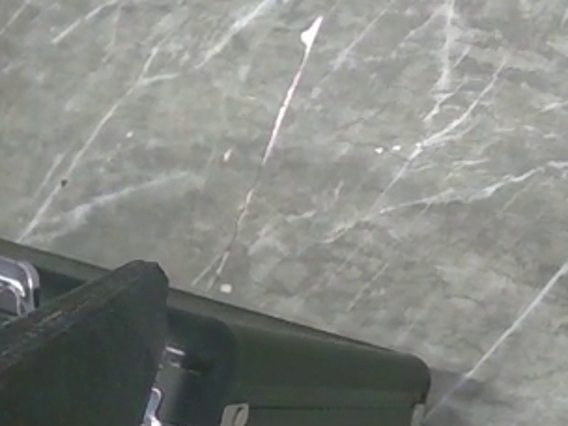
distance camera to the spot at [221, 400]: 8.9 inches.
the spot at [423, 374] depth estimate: 14.9 inches.
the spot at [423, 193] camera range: 17.7 inches.
